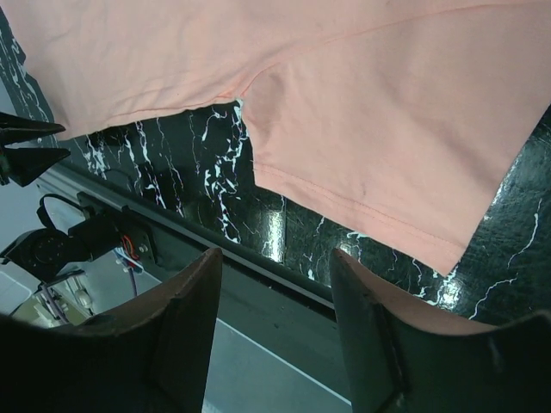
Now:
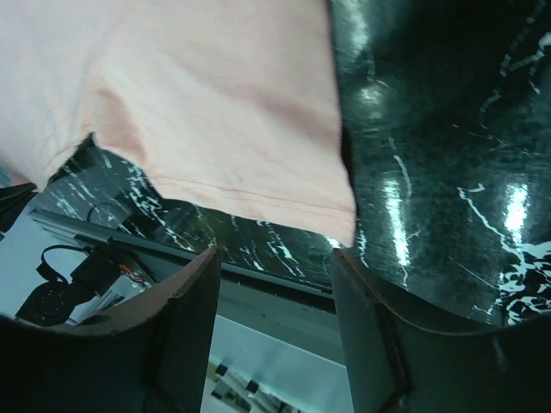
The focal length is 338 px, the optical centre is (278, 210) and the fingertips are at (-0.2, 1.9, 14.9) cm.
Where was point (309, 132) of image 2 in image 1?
[476, 174]
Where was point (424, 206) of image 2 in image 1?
[534, 259]
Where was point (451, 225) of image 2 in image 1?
[547, 280]
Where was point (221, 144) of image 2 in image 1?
[370, 158]
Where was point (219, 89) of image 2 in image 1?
[410, 115]
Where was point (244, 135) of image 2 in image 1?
[401, 158]
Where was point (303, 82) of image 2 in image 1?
[495, 136]
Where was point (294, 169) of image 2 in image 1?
[431, 199]
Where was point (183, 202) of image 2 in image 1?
[273, 194]
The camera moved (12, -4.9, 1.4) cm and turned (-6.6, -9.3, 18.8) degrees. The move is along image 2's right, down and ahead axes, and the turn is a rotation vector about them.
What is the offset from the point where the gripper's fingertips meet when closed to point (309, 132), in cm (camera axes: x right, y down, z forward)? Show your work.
Match in image 1: (476, 174)
Lens distortion: small
Without the rotation = (476, 174) rotated by (6.6, 9.3, -18.8) degrees = (532, 46)
Parallax in x = 532 - 309 = 223 px
Pixels from centre = 532 - 278 = 254 px
Depth = (focal length × move right - pixels from centre × move ahead) / parallax = (338 × 12 - 254 × 1.4) / 223 = (4056 - 355.6) / 223 = 3700.4 / 223 = 16.6 cm
Right of the camera = (x - centre x) × depth / focal length = (309 - 278) × 16.6 / 338 = 1.5 cm
Down from the camera = (y - centre y) × depth / focal length = (132 - 210) × 16.6 / 338 = -3.8 cm
From the fingertips = (right, down, depth) - fingertips = (1.5, -3.8, 16.6) - (-0.2, 1.9, 14.9) = (1.7, -5.7, 1.7) cm
Between the fingers? no
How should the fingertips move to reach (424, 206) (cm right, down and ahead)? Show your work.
Match in image 1: (534, 259)
Lens distortion: small
Without the rotation = (534, 259) rotated by (6.6, 9.3, -18.8) degrees = (630, 116)
Parallax in x = 630 - 424 = 206 px
Pixels from centre = 630 - 278 = 352 px
Depth = (focal length × move right - pixels from centre × move ahead) / parallax = (338 × 12 - 352 × 1.4) / 206 = (4056 - 492.8) / 206 = 3563.2 / 206 = 17.3 cm
Right of the camera = (x - centre x) × depth / focal length = (424 - 278) × 17.3 / 338 = 7.5 cm
Down from the camera = (y - centre y) × depth / focal length = (206 - 210) × 17.3 / 338 = -0.2 cm
From the fingertips = (right, down, depth) - fingertips = (7.5, -0.2, 17.3) - (-0.2, 1.9, 14.9) = (7.7, -2.1, 2.4) cm
Between the fingers? no
